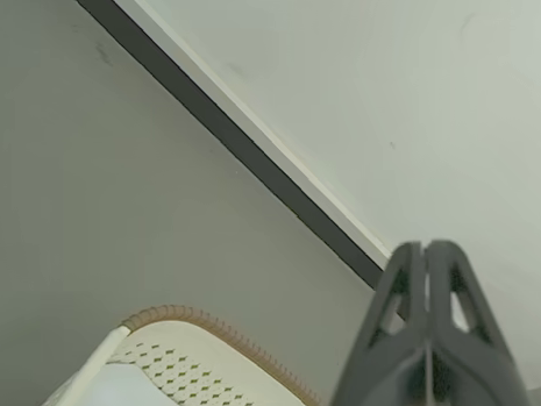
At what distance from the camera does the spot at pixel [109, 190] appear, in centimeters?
About 68.3 cm
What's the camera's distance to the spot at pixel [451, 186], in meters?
About 0.765 m
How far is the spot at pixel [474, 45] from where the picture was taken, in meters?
About 0.647 m
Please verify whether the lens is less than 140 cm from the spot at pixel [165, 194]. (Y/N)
Y
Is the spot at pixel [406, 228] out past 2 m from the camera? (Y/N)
N
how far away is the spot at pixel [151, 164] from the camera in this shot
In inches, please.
About 29.2 in
